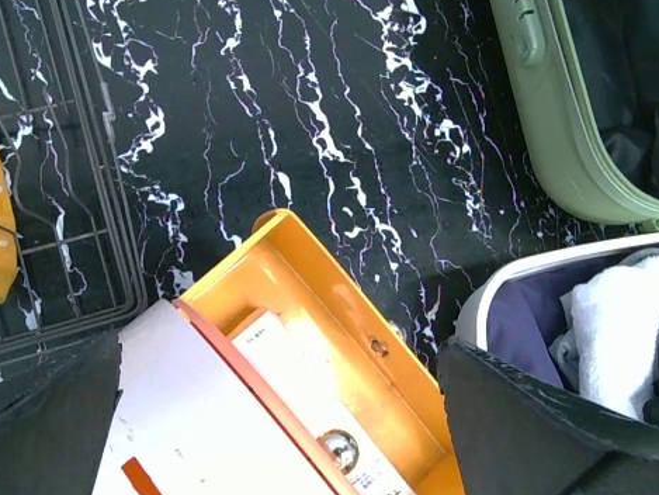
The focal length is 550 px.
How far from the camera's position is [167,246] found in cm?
46.0

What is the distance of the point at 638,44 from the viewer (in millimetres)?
645

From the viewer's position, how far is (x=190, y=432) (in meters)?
0.217

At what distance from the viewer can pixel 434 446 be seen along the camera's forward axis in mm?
399

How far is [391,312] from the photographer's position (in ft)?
1.696

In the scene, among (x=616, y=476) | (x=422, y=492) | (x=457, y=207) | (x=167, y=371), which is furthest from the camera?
(x=457, y=207)

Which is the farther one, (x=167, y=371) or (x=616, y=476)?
(x=167, y=371)

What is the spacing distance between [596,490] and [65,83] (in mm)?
492

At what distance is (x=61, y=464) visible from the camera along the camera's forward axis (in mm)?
104

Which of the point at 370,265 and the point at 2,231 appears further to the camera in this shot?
the point at 370,265

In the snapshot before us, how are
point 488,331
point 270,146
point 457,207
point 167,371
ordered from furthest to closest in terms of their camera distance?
point 457,207 → point 270,146 → point 488,331 → point 167,371

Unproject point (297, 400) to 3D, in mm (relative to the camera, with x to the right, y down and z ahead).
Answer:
(-21, 97, 344)

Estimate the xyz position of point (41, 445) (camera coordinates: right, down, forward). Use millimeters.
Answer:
(-53, 37, 95)

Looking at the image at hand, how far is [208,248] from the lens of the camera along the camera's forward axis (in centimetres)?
47.2

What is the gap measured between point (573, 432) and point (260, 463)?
0.158 meters

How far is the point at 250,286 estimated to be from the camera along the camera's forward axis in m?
0.377

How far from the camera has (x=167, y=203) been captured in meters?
0.467

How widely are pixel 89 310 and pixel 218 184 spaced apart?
15.4 cm

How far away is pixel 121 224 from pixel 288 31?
0.801 ft

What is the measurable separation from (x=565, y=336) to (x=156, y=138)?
40.9 centimetres

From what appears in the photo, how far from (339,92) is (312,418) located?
32.2 centimetres

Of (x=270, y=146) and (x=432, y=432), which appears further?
(x=270, y=146)

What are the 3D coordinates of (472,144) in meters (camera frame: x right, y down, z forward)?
(0.144, -0.104, 0.576)
